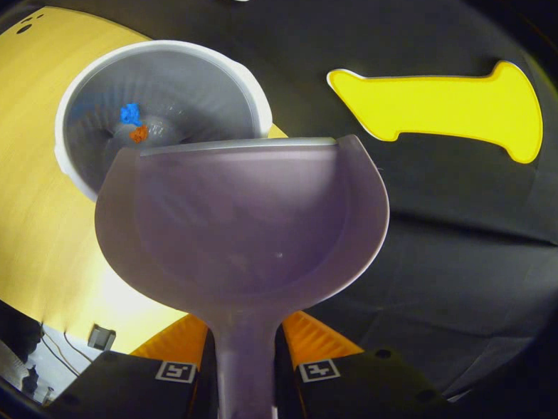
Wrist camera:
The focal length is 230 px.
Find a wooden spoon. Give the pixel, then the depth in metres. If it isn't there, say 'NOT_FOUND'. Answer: NOT_FOUND
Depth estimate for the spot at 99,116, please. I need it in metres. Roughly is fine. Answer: 0.21 m
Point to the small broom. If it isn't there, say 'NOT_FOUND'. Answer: NOT_FOUND
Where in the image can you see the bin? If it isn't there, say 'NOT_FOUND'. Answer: 90,83
